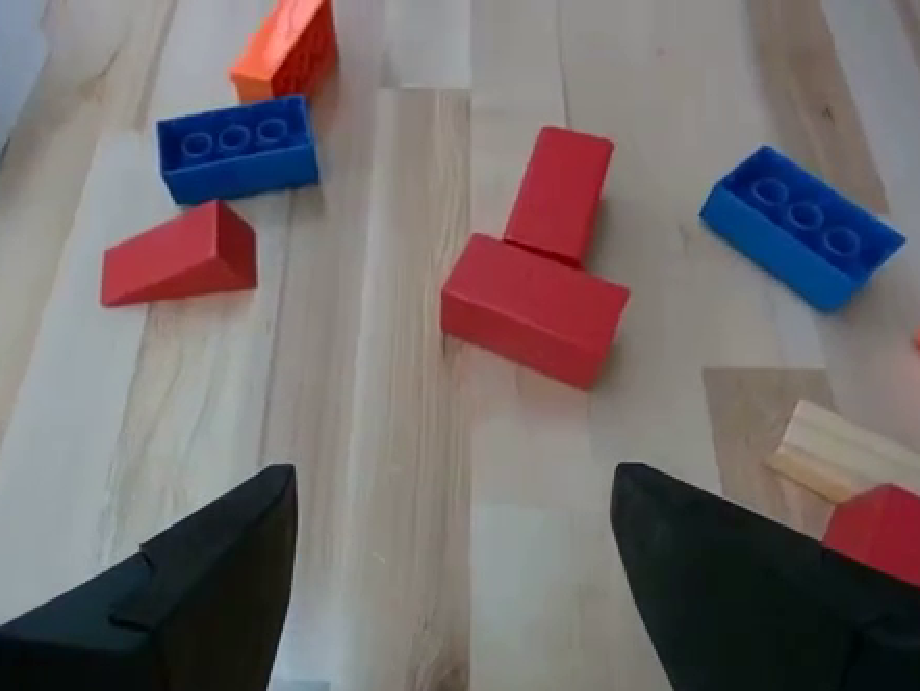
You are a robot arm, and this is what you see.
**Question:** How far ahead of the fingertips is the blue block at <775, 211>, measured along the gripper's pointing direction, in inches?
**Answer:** ~7 in

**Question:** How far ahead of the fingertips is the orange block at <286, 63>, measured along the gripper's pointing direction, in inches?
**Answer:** ~9 in

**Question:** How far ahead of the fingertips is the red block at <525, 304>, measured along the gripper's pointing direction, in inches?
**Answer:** ~5 in

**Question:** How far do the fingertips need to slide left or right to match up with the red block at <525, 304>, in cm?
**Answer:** Right 4 cm

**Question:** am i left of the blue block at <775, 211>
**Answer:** Yes

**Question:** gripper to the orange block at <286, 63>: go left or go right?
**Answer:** Left

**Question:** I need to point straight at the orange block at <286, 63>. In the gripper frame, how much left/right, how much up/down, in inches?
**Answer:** Left 2 in; up 3 in

